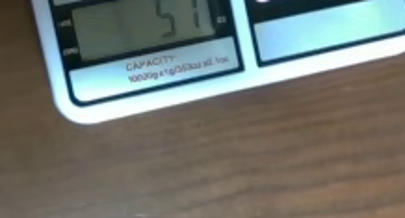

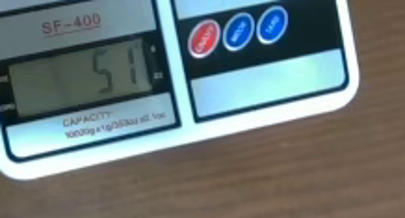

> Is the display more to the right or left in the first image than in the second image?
Right
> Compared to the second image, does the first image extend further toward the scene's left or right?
Left
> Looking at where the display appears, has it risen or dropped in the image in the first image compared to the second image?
Risen
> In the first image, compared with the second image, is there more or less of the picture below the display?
More
